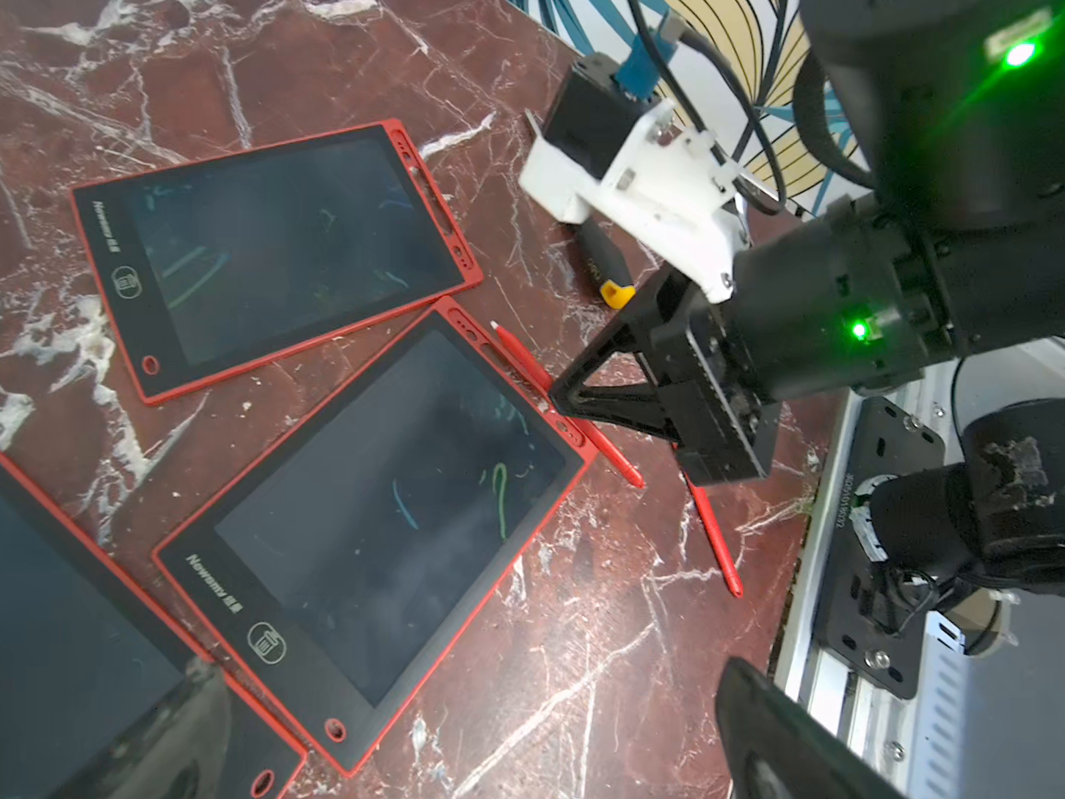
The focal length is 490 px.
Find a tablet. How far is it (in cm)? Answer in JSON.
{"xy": [264, 250], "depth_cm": 32.0}
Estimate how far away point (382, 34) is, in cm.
41.3
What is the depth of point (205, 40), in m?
0.368
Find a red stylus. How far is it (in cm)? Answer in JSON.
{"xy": [514, 345], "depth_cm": 34.2}
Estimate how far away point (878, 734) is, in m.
0.309
